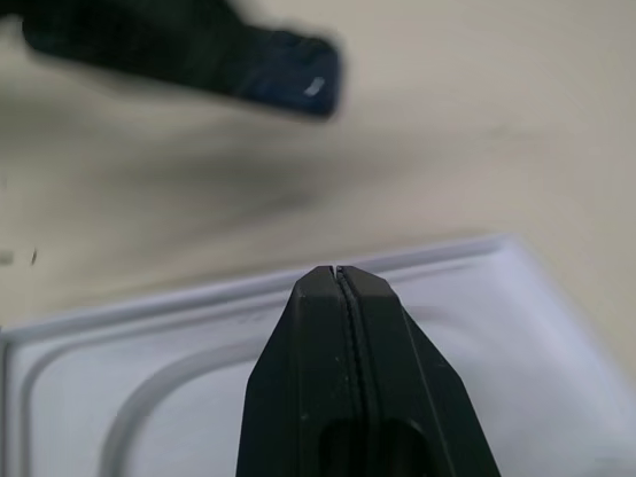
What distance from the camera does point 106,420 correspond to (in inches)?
4.69

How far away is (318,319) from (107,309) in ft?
0.319

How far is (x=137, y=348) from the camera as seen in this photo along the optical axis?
0.440 feet

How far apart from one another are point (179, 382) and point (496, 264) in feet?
0.439

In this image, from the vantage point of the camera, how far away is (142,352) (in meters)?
0.133

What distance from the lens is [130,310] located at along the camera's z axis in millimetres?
143

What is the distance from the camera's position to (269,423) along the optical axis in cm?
5.9

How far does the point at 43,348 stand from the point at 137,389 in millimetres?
34

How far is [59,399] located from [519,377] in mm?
144

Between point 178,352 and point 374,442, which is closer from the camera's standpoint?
point 374,442

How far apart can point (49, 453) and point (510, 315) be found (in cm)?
15.4

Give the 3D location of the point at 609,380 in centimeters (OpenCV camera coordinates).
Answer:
(10.3, 5.1, 16.4)

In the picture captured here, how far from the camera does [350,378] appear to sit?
0.207ft

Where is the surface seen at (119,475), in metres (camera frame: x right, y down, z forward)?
(-0.051, 0.062, 0.113)

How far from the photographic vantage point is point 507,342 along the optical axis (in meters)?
0.162

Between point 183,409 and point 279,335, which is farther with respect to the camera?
point 183,409

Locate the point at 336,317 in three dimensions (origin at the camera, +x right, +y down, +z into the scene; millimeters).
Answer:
(3, 13, 73)

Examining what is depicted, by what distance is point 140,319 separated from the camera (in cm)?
14.3

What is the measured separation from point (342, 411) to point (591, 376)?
0.458ft

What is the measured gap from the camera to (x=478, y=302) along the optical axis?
0.561 feet

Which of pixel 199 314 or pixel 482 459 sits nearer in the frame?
pixel 482 459
